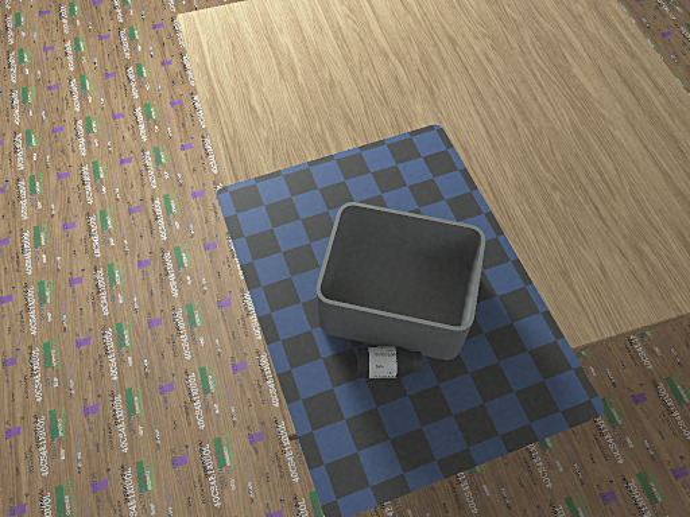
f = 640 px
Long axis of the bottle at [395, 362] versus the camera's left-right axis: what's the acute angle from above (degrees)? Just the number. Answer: 1
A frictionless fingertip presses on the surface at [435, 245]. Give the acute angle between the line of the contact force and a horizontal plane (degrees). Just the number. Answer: 0
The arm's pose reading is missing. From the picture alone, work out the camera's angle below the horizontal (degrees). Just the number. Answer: 61
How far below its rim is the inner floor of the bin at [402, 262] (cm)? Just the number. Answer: 10.4
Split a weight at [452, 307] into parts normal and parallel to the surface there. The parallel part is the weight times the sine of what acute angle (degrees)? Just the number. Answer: 0
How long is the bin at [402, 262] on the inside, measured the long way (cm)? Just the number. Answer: 20.3
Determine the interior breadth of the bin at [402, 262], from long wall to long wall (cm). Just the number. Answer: 15.5
